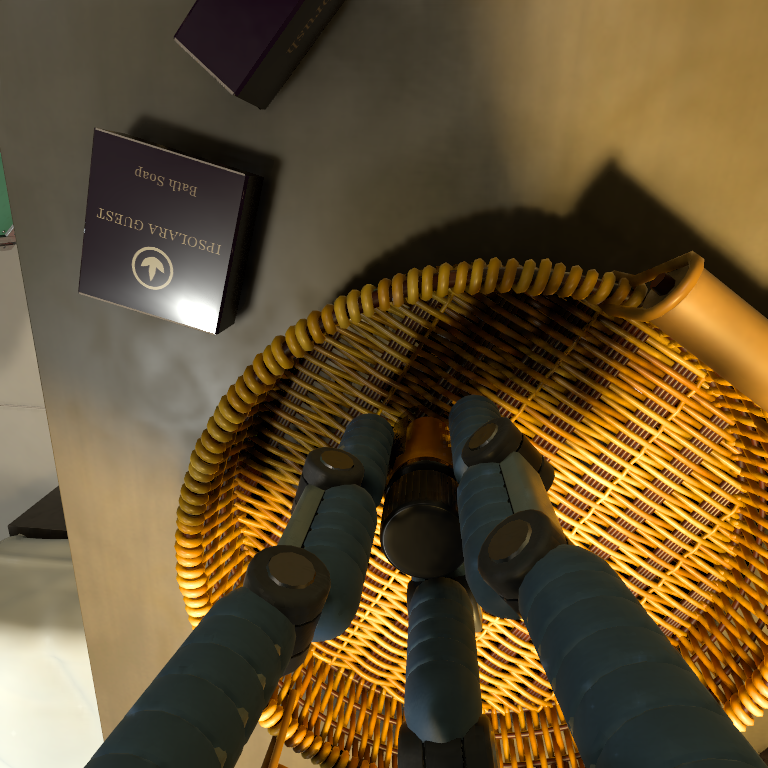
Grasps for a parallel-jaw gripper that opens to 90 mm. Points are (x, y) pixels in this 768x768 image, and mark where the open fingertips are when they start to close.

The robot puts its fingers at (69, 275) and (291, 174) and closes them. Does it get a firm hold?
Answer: Yes

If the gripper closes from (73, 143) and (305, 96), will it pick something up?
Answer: No

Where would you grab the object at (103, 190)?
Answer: [[65, 255], [294, 216]]

